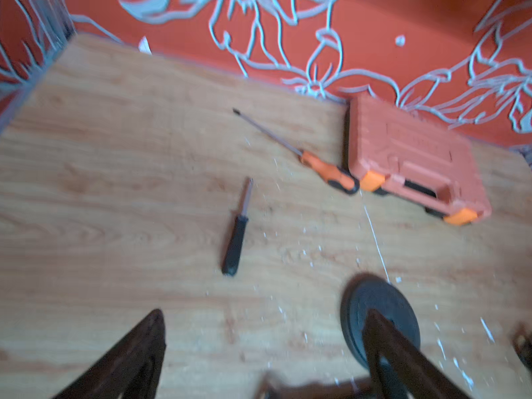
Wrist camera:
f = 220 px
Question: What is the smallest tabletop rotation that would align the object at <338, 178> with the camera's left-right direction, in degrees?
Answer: 34

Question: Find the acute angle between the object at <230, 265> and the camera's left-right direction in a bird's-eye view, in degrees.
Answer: 80

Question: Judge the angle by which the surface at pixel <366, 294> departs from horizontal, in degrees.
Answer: 8

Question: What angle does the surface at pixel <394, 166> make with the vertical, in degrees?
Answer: 86

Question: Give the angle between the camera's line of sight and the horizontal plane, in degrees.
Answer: 59

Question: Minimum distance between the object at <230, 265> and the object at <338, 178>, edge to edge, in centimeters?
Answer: 8.8

